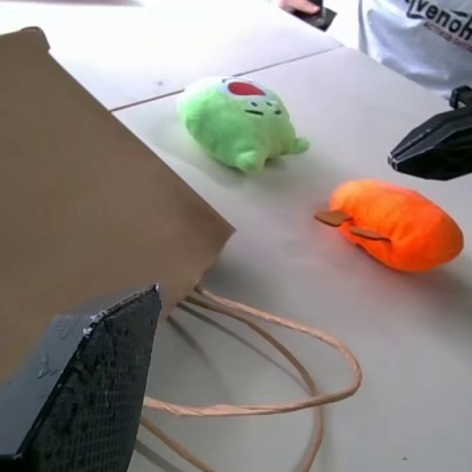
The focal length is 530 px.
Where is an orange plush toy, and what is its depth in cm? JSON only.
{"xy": [395, 224], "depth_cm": 33.5}
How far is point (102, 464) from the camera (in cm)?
7.3
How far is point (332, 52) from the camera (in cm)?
70.8
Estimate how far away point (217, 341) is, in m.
0.264
